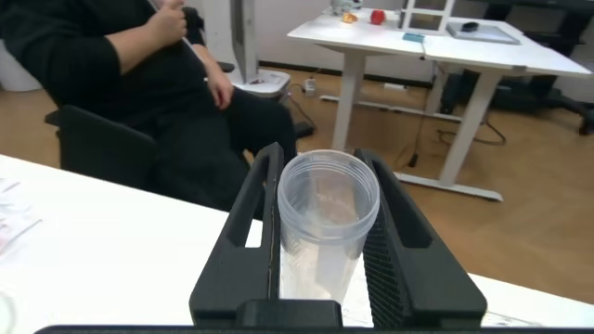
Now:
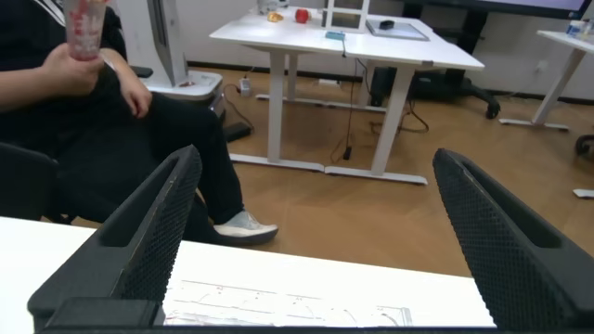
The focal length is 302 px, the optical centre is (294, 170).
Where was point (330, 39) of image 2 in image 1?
[408, 41]
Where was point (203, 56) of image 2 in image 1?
[271, 56]
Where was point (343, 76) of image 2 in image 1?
[412, 81]
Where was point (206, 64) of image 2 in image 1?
[274, 64]
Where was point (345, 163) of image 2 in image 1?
[410, 171]
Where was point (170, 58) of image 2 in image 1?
[244, 57]
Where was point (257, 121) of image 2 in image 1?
[320, 121]
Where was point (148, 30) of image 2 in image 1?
[227, 29]
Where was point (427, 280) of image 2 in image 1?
[541, 300]
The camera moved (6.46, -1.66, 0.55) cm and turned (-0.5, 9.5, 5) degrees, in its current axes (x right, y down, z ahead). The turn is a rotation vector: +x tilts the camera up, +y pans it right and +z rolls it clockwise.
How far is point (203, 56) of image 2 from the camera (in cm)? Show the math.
Same point in image 1: (271, 56)
Lens distortion: small
With the camera's turn undone = (271, 56) rotated by (0.5, -9.5, -5) degrees = (209, 54)
Parallax in x = 209 - 203 = 6 px, too small to triangulate
Depth ≈ 308.8 cm
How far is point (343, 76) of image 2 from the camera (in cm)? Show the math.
Same point in image 1: (412, 81)
Lens distortion: small
With the camera's turn undone = (412, 81) rotated by (0.5, -9.5, -5) degrees = (350, 75)
Parallax in x = 350 - 343 = 7 px, too small to triangulate
Depth ≈ 305.3 cm
